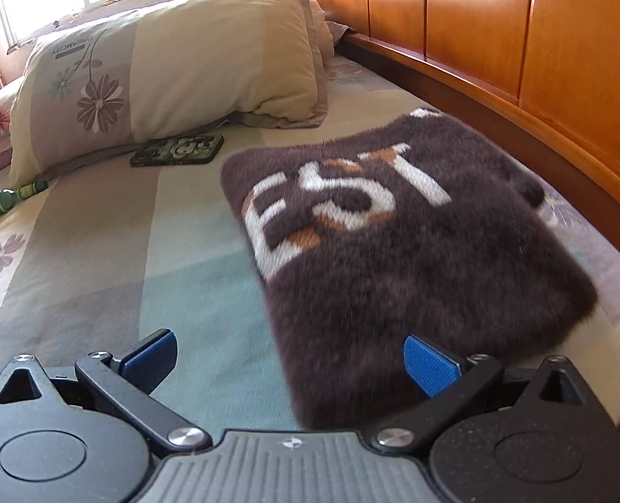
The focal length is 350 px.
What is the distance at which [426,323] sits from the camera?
0.211m

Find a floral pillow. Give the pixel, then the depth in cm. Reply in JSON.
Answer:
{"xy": [171, 74], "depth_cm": 58.8}

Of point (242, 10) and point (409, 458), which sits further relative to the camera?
point (242, 10)

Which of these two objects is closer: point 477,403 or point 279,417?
point 477,403

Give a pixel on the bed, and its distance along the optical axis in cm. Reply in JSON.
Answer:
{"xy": [124, 259], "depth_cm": 39.8}

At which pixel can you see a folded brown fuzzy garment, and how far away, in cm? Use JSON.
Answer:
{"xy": [400, 254], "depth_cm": 24.1}

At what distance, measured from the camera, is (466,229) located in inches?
9.83

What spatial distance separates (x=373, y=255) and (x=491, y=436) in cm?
18.3

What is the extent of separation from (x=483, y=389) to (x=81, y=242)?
1.708ft

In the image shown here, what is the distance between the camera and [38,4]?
64.17 inches

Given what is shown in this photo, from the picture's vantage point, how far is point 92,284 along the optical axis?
0.367 meters

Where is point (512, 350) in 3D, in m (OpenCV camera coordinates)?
(0.140, 0.067, 0.208)

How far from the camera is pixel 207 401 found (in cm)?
25.4

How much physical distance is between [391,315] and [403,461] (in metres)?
0.159

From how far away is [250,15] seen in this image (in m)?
0.592

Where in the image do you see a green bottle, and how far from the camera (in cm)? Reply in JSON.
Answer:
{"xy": [0, 204], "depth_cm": 53.5}

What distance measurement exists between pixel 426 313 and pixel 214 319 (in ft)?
0.637

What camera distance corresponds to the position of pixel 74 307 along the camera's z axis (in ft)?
1.110

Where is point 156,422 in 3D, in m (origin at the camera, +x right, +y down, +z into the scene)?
(-0.032, 0.036, 0.064)

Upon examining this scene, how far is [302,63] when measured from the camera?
637 mm

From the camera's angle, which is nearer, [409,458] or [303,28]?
[409,458]

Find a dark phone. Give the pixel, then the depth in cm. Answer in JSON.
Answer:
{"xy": [179, 150], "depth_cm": 60.4}

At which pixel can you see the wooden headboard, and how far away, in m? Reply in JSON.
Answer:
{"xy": [542, 45], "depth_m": 0.472}
